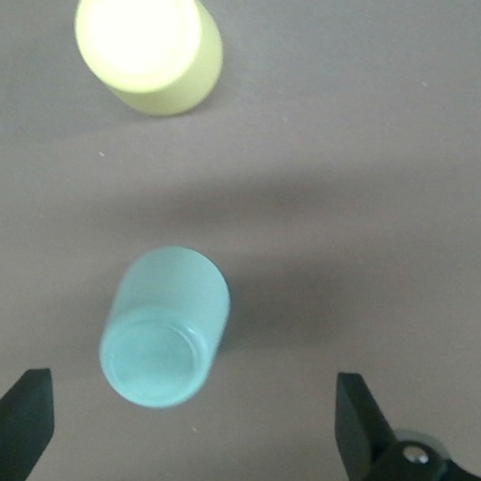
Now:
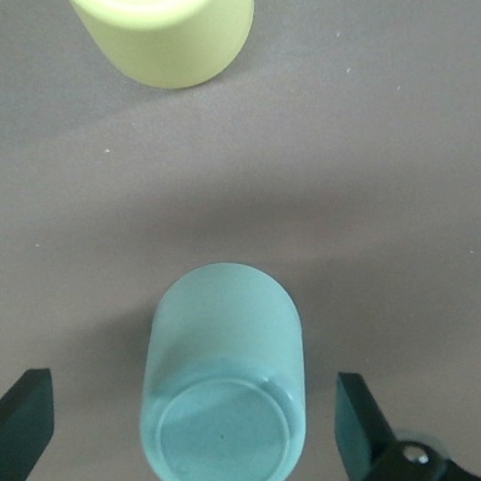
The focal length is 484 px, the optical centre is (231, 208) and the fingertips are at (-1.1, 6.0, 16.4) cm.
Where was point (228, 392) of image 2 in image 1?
[161, 332]
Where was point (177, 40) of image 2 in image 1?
[159, 95]
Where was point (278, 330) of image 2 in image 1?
[206, 298]
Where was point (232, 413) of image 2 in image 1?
[162, 346]
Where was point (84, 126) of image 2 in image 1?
[86, 133]
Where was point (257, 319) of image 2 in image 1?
[191, 289]
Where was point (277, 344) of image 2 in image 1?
[202, 308]
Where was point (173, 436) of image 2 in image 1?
[121, 356]
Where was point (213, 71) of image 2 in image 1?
[186, 107]
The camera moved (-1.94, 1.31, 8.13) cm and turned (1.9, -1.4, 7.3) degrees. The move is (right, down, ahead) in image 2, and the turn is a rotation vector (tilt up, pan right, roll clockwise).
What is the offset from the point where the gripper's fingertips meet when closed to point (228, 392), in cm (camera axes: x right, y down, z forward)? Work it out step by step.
In image 1: (161, 332)
Lens distortion: small
Without the rotation = (161, 332) rotated by (-1.9, 1.4, -7.3) degrees = (190, 356)
Parallax in x = 190 − 228 = -38 px
Pixels from centre = 190 − 231 = -41 px
Depth = (focal length × move right − pixels from centre × move ahead) ÷ parallax = (484 × (-1.94) − (-41) × 8.13) ÷ (-38) = (-938.96 − (-333.33)) ÷ (-38) = -605.63 ÷ (-38) = 15.9 cm
Right of the camera = (x − centre x) × depth ÷ focal length = (228 − 231) × 15.9 ÷ 484 = -0.1 cm
Down from the camera = (y − centre y) × depth ÷ focal length = (392 − 208) × 15.9 ÷ 484 = 6.0 cm
Offset = (right, down, depth) − fingertips = (-0.1, 6.0, 15.9) − (-1.1, 6.0, 16.4) = (1.0, 0.0, -0.5) cm
Between the fingers? yes
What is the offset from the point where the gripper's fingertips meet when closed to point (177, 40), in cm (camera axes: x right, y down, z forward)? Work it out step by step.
In image 1: (159, 95)
Lens distortion: small
Without the rotation = (159, 95) rotated by (-1.9, 1.4, -7.3) degrees = (159, 121)
Parallax in y = 121 − 40 = 81 px
Pixels from centre = 121 − 208 = -87 px
Depth = (focal length × move down − pixels from centre × move ahead) ÷ parallax = (484 × 1.31 − (-87) × 8.13) ÷ 81 = (634.04 − (-707.31)) ÷ 81 = 1341.35 ÷ 81 = 16.6 cm
Right of the camera = (x − centre x) × depth ÷ focal length = (177 − 231) × 16.6 ÷ 484 = -1.9 cm
Down from the camera = (y − centre y) × depth ÷ focal length = (40 − 208) × 16.6 ÷ 484 = -5.8 cm
Offset = (right, down, depth) − fingertips = (-1.9, -5.8, 16.6) − (-1.1, 6.0, 16.4) = (-0.8, -11.8, 0.2) cm
Between the fingers? no
